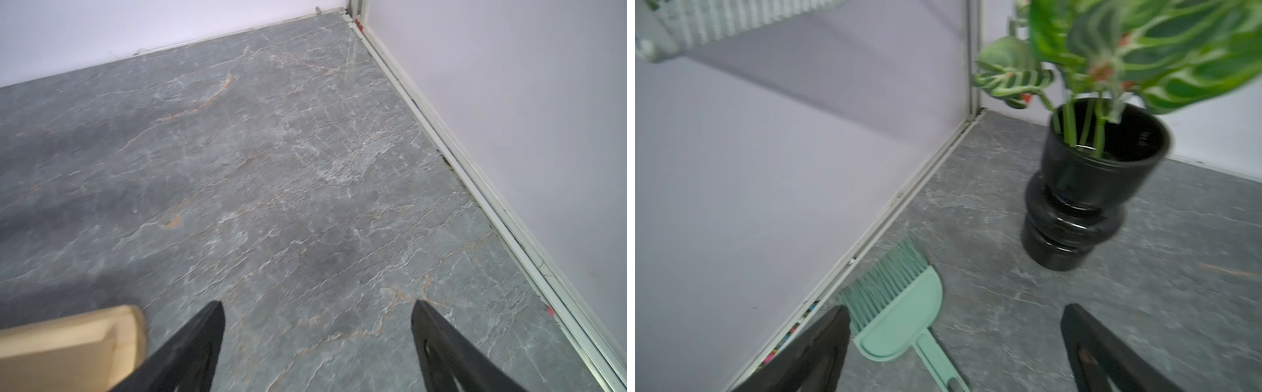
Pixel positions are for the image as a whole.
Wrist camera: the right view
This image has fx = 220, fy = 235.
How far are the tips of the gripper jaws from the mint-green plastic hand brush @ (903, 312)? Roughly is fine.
206 millimeters.
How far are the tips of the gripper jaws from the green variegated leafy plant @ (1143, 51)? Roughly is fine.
131 millimeters.
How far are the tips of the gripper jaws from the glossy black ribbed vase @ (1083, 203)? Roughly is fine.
176 millimeters.
